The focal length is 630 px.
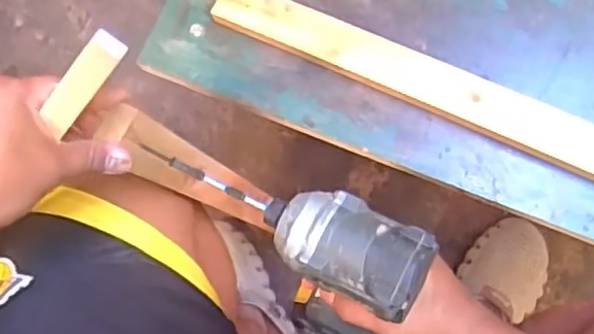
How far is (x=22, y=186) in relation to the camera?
0.40 metres

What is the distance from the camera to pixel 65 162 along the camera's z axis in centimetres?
41.4

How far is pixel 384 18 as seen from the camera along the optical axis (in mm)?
593

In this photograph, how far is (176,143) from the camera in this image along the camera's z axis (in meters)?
0.52

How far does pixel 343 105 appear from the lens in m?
0.58

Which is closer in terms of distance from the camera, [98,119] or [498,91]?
[98,119]

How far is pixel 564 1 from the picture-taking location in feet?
1.86

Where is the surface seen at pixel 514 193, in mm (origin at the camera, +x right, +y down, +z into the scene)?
(193, 23, 537)

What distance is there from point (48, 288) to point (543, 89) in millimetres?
433

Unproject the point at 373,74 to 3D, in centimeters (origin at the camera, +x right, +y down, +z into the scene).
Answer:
(7.0, -8.2, 56.2)

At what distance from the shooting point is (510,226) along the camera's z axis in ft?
3.03

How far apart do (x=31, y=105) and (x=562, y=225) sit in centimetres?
41.2

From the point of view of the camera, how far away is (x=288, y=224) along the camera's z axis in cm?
41.9

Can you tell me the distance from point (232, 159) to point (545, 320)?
622 mm

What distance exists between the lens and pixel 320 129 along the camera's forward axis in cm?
57.9

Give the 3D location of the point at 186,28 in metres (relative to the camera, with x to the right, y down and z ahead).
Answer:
(-0.099, -0.129, 0.616)

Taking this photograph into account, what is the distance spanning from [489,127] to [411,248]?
19.4 centimetres

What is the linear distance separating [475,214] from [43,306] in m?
0.68

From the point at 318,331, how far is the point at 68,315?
0.20m
